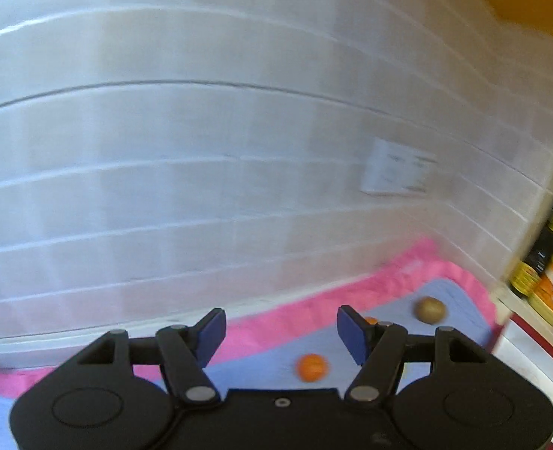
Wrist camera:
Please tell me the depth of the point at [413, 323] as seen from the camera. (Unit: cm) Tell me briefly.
Depth: 47.2 cm.
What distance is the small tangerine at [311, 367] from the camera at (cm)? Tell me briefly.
I'd say 34.8 cm.
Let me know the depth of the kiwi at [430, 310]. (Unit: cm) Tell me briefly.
It's about 46.7 cm away.
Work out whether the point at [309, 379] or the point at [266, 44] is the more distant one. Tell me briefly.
The point at [309, 379] lies farther out.
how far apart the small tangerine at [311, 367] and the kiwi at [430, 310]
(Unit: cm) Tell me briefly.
It's about 27.9 cm.
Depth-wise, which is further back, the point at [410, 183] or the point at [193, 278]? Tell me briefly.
The point at [410, 183] is more distant.
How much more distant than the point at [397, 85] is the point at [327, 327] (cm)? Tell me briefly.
9.6 cm.
